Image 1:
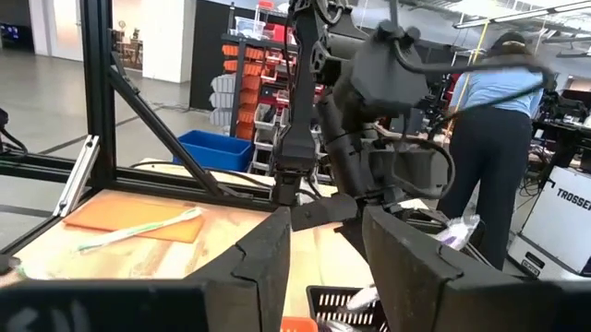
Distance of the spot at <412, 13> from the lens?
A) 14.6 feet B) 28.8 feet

A) 14.6 feet

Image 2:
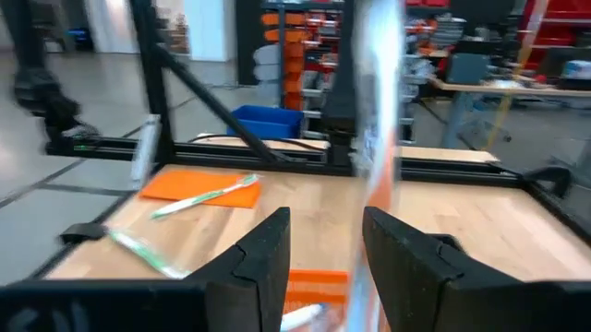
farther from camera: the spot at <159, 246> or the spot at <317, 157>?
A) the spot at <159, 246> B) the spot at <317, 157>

B) the spot at <317, 157>

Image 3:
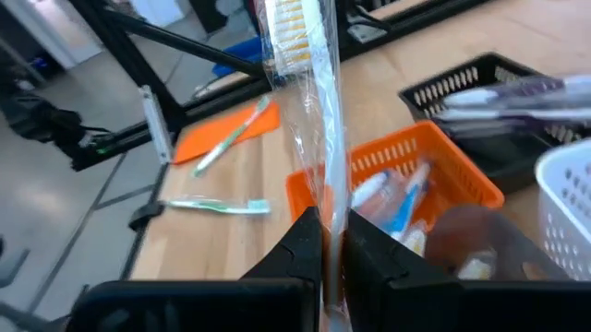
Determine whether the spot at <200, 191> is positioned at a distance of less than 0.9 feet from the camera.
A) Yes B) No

B) No

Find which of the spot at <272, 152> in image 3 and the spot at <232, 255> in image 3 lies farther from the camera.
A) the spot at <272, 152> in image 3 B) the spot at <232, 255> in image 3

A) the spot at <272, 152> in image 3

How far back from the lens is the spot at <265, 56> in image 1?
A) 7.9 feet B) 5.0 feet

A) 7.9 feet

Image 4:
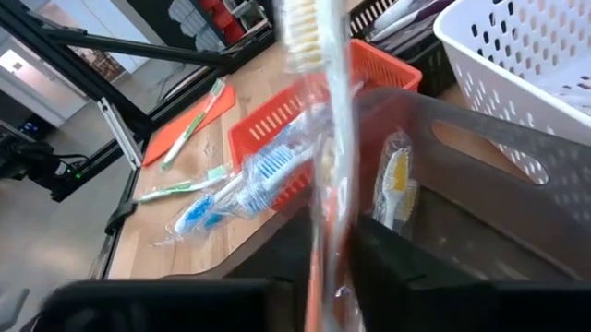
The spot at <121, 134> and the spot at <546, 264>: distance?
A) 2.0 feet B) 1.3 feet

A) 2.0 feet

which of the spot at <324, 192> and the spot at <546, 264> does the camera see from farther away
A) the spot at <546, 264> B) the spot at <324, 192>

A) the spot at <546, 264>

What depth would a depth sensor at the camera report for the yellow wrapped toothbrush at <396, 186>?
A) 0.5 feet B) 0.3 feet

A) 0.5 feet

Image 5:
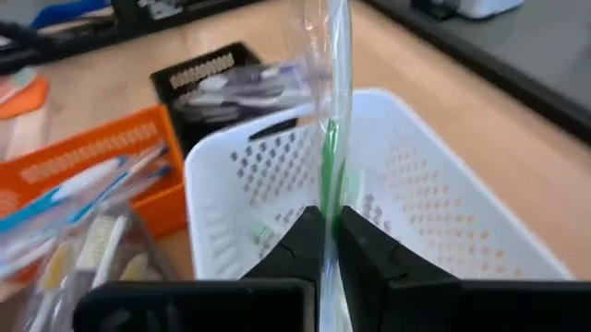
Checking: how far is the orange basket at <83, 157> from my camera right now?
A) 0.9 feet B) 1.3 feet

A) 0.9 feet

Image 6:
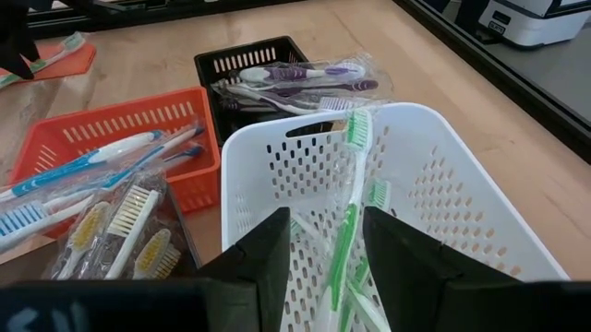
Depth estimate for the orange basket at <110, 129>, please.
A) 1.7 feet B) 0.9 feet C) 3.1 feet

B) 0.9 feet

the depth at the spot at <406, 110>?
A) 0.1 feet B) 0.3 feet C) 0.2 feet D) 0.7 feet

D) 0.7 feet

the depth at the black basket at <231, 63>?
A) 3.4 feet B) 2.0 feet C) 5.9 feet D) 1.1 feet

D) 1.1 feet

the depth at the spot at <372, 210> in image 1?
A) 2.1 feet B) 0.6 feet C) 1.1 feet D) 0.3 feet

D) 0.3 feet

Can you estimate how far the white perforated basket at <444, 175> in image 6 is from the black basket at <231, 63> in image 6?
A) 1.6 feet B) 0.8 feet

B) 0.8 feet

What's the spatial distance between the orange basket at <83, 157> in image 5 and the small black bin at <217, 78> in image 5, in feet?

0.5 feet

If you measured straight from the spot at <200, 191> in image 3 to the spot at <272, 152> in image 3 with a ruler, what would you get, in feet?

0.4 feet

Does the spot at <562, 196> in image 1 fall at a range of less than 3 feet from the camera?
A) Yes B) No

B) No

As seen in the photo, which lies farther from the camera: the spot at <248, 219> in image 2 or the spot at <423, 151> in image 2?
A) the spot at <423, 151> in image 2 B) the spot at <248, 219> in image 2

A) the spot at <423, 151> in image 2

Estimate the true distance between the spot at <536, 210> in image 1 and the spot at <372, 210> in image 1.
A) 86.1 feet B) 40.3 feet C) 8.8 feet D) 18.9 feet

C) 8.8 feet

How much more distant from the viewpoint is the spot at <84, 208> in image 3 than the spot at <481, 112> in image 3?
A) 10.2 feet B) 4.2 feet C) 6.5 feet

C) 6.5 feet

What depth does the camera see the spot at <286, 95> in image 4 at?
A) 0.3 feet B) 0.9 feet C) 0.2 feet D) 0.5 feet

B) 0.9 feet

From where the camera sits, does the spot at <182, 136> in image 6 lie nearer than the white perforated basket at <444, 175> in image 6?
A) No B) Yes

A) No

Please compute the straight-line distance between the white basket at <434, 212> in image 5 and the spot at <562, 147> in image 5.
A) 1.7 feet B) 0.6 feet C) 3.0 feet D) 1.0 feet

B) 0.6 feet

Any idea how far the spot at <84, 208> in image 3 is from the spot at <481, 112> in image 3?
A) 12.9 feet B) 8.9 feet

B) 8.9 feet

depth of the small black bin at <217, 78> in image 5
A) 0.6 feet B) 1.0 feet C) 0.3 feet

B) 1.0 feet

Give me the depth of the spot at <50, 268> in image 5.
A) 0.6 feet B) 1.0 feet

A) 0.6 feet

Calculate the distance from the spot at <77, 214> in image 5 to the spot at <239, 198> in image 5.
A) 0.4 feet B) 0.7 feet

A) 0.4 feet

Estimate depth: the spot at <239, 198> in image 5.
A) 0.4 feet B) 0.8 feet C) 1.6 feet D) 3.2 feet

B) 0.8 feet

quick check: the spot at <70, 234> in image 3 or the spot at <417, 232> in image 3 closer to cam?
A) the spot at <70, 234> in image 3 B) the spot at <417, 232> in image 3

B) the spot at <417, 232> in image 3

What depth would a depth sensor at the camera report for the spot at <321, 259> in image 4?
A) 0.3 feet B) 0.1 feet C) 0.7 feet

A) 0.3 feet

